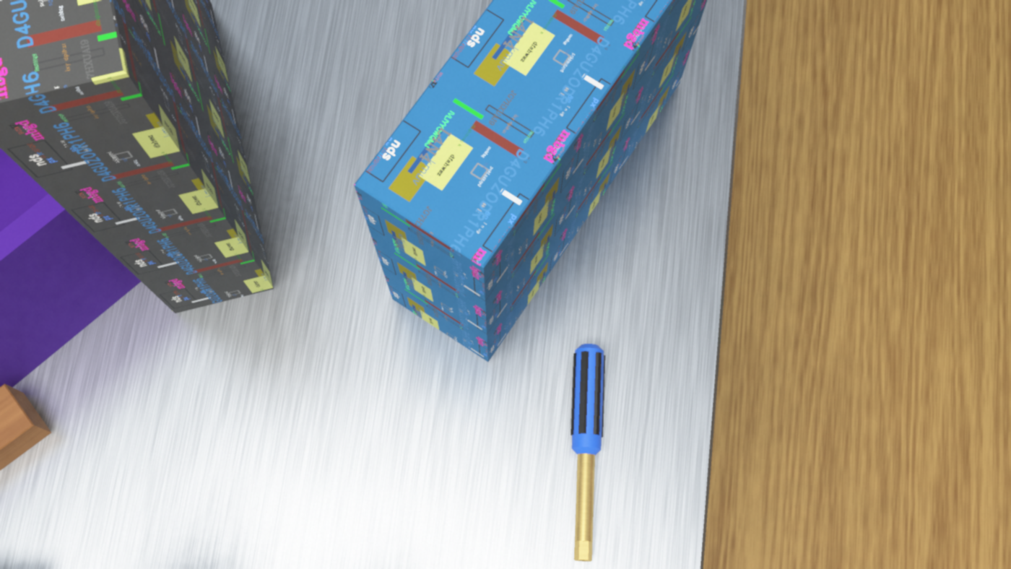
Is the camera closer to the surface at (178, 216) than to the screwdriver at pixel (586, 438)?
Yes

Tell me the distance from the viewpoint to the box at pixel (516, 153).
Somewhere near 48.7 cm.

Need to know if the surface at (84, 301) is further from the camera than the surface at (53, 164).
Yes

